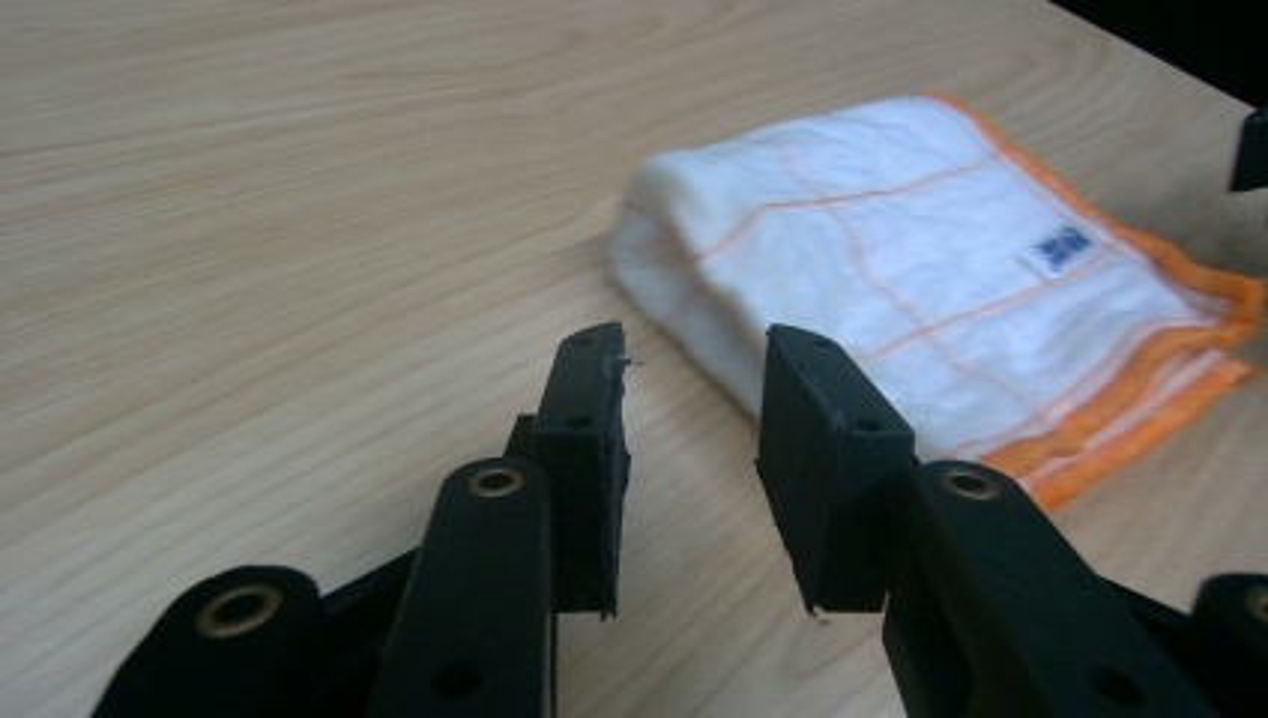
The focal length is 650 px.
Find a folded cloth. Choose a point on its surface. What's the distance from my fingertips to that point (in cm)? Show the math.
Where the fingertips would meet: pixel (689, 402), depth ≈ 11.4 cm
Folded cloth: pixel (928, 282), depth ≈ 17.1 cm
Forward = object depth - fingertip depth = 17.1 - 11.4 = 5.7 cm
Right of the fingertips ≈ 6.8 cm
Down from the fingertips ≈ -2.8 cm
Total distance = √(forward² + right² + down²) = √(5.7² + 6.8² + (-2.8)²) = 9.3 cm
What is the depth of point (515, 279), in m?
0.18
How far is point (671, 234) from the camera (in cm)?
15.5
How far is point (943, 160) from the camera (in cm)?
20.1
